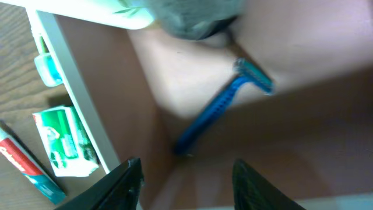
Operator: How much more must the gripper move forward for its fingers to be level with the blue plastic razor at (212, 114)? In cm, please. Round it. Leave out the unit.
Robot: 9
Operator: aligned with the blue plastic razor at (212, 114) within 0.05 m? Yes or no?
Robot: Yes.
